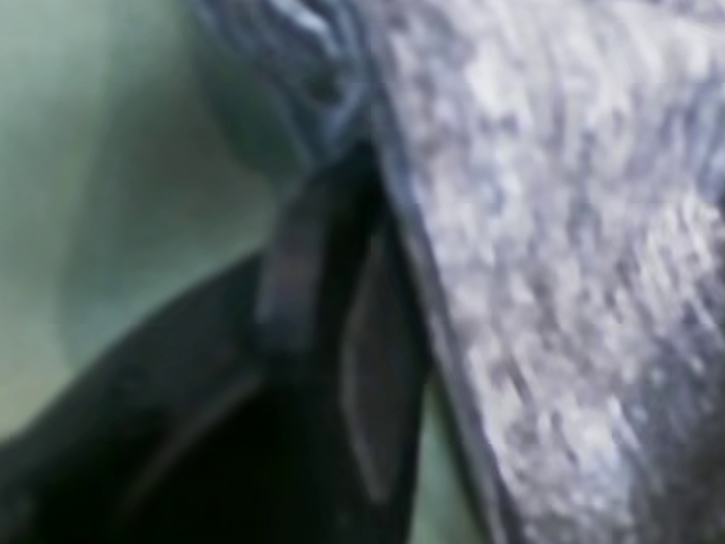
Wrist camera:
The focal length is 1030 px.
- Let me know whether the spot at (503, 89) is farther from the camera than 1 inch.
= yes
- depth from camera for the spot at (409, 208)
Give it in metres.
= 0.094
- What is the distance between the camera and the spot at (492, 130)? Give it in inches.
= 3.6
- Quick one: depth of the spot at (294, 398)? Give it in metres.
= 0.082
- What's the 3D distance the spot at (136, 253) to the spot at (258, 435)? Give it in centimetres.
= 4.4
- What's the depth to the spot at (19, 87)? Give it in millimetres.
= 123
